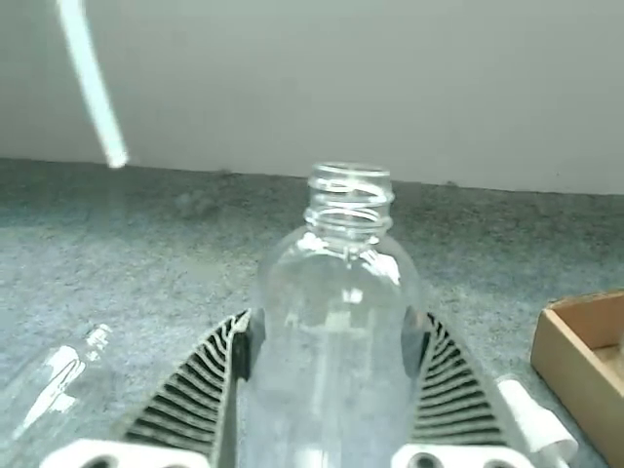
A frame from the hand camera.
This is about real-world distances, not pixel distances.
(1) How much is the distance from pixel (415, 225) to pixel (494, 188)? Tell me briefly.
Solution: Looks like 4.3 inches.
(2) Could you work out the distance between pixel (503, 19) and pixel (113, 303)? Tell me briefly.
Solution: Roughly 14.6 inches.
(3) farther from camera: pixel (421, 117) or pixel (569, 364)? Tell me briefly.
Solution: Farther: pixel (421, 117)
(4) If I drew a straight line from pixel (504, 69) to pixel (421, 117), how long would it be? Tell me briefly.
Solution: Looks like 3.1 inches.
